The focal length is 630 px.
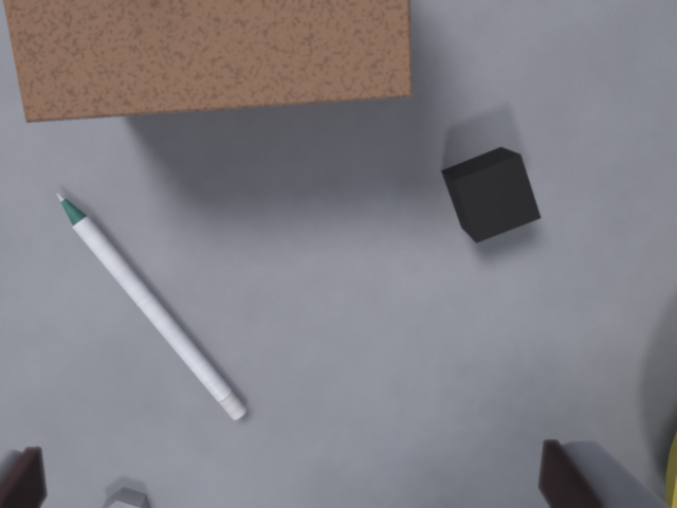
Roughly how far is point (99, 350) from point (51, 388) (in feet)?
0.10

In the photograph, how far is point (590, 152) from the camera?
0.26 meters

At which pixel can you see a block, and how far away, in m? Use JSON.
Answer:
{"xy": [491, 194], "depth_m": 0.234}

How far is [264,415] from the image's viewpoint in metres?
0.28

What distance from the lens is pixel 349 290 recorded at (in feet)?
0.88

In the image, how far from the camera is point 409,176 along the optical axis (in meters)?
0.26

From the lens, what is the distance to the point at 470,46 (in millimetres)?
244

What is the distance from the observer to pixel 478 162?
0.802 ft

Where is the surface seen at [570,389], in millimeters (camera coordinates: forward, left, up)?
(286, -104, -61)

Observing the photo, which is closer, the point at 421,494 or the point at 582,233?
the point at 582,233

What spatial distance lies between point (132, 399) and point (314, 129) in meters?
0.14

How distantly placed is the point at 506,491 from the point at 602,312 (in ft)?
0.32

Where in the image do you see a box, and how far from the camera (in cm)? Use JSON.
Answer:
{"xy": [205, 54], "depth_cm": 16.3}

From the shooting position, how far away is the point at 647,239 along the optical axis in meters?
0.27

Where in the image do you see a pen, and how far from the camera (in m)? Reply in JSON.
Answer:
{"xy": [153, 310], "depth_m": 0.261}

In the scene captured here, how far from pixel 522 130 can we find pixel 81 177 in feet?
0.58

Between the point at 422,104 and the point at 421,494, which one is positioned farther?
the point at 421,494

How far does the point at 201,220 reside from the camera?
25.9 cm

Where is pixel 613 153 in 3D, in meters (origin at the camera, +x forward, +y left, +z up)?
(0.257, -0.111, 0.040)
